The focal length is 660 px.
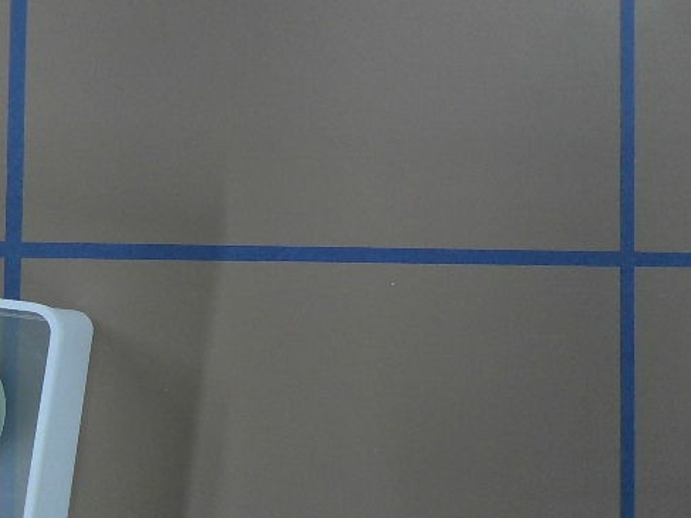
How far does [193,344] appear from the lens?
0.414m

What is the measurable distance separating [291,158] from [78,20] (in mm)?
159

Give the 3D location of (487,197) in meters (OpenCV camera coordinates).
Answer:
(0.093, -0.040, 0.440)

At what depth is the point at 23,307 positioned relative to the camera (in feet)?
0.999

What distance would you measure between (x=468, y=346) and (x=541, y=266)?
7.2cm

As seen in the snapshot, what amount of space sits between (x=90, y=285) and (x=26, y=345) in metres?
0.053

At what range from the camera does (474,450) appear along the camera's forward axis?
433mm

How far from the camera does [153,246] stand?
1.354ft

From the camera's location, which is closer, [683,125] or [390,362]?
[390,362]

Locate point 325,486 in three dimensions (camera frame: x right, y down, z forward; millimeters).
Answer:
(-13, 145, 421)

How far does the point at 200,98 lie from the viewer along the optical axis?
419 mm

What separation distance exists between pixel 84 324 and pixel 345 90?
0.219 meters

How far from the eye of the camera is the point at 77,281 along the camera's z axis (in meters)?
0.406

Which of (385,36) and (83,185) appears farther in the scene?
(385,36)

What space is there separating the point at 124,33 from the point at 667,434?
443 millimetres

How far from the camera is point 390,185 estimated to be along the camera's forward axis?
0.433m

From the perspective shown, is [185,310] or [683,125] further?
[683,125]

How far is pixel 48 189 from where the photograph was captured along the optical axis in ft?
1.332

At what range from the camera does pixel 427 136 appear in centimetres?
43.7

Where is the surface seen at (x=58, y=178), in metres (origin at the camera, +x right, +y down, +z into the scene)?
(-0.179, -0.051, 0.407)

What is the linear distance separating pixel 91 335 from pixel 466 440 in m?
0.248
